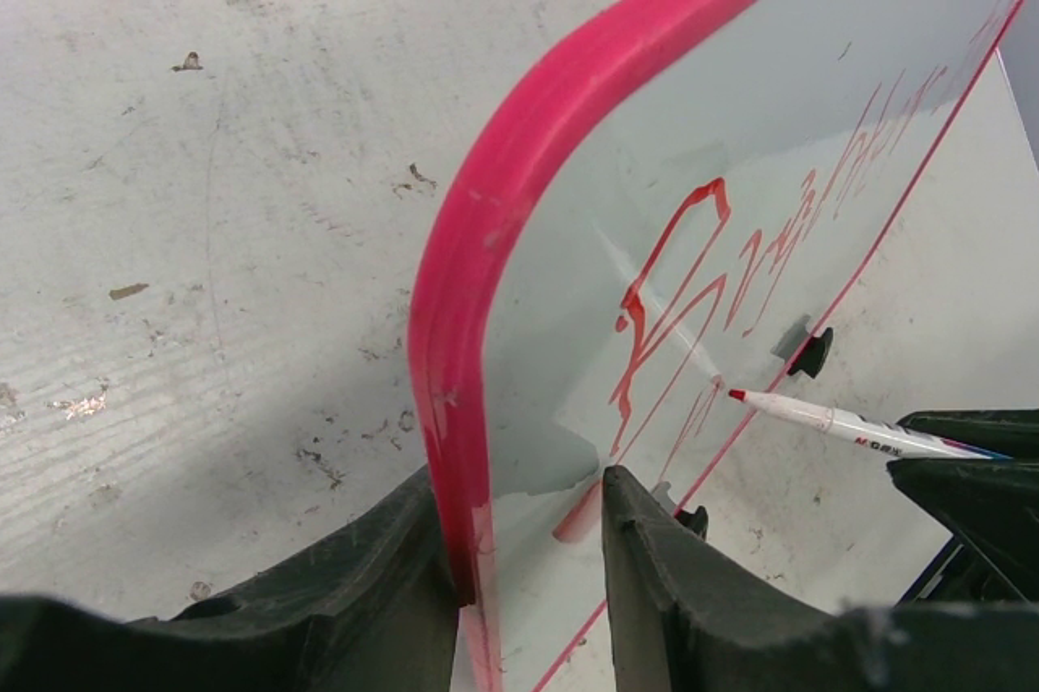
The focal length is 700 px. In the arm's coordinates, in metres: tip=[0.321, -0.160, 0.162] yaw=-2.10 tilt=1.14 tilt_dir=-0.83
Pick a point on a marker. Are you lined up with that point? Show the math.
Marker: at (879, 436)
Going straight down, the gripper lands at: (529, 477)
Gap right in the image: about 0.134 m
Gap up in the image: about 0.017 m
Image right, in the arm's axes = (cos(yaw), sin(yaw)) = (cos(-2.10), sin(-2.10)) = (-0.505, -0.863)
Image up, in the arm's axes = (-sin(yaw), cos(yaw)) = (0.863, -0.505)
Move = gap right * image right + gap up * image up = 0.134 * (-0.505, -0.863) + 0.017 * (0.863, -0.505) = (-0.053, -0.124) m
Target = tip + move = (0.321, -0.160) + (-0.053, -0.124) = (0.268, -0.284) m
Length of the move = sqrt((-0.053)^2 + (-0.124)^2) = 0.135 m
Lined up (within 0.02 m)? 0.135 >= 0.02, so no
